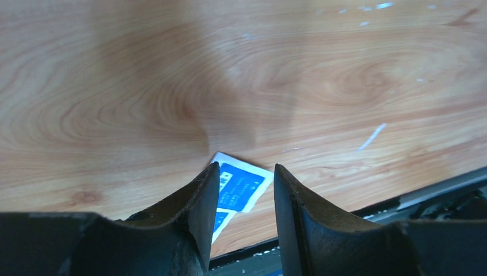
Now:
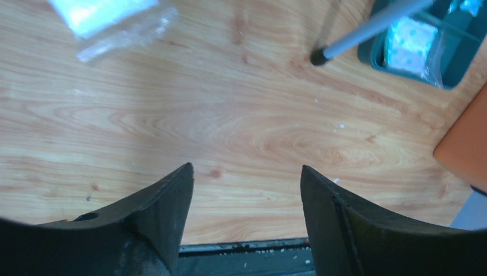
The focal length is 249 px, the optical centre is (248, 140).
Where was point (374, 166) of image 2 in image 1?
[467, 79]
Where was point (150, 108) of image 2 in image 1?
out of view
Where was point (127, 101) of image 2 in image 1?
out of view
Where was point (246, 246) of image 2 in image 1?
[233, 255]
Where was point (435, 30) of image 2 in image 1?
out of view
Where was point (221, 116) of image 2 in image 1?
out of view
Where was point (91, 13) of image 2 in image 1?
out of view
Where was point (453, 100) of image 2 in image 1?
out of view
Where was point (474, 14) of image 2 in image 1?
out of view
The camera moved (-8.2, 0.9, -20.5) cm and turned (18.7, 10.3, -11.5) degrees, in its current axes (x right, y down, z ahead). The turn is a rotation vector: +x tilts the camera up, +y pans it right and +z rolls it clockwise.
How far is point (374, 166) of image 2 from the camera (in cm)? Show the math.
In image 1: (467, 79)
Lens distortion: small
Without the rotation = (467, 79) rotated by (-18.7, -10.3, 11.5) degrees = (397, 199)
Parallax in y = 199 - 166 = 33 px
Pixels from centre = 199 - 140 = 59 px
Depth = (focal length · move down - pixels from centre · move ahead) / parallax = (249 · 0.9 - 59 · (-20.5)) / 33 = (224.1 - (-1209.5)) / 33 = 1433.6 / 33 = 43.4 cm
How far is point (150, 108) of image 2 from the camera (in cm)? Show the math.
In image 1: out of view, so can't triangulate
Depth by eye ≈ 24.8 cm
